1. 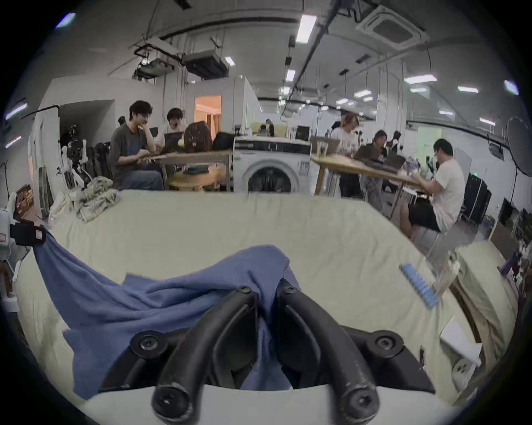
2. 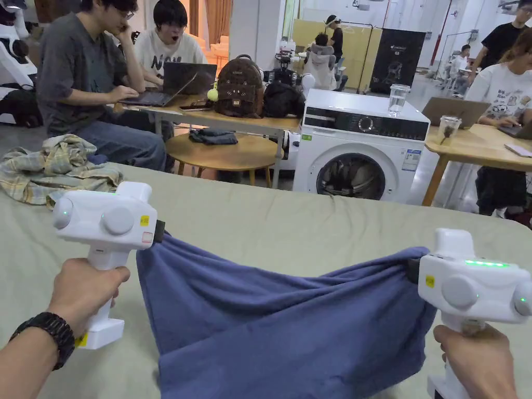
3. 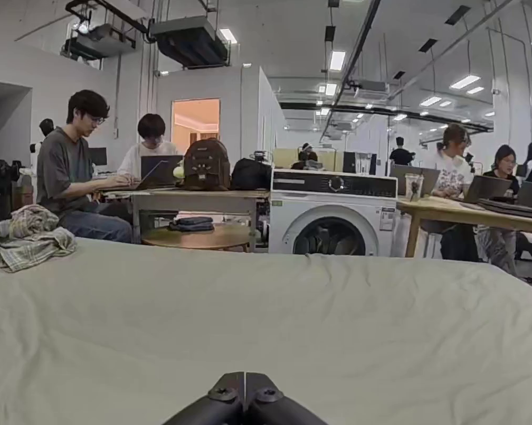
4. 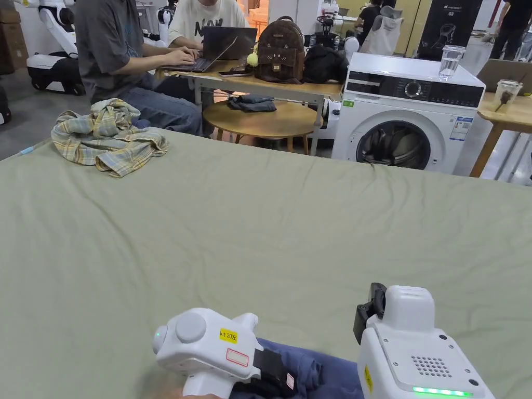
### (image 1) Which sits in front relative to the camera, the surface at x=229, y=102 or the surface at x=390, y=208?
surface at x=390, y=208

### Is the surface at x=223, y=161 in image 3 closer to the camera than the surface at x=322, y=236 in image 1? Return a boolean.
False

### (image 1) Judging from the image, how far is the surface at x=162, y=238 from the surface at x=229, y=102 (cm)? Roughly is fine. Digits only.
603

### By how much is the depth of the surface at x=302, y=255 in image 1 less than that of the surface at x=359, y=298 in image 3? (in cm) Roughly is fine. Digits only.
19

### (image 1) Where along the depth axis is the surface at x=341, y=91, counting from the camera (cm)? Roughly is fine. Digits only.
543

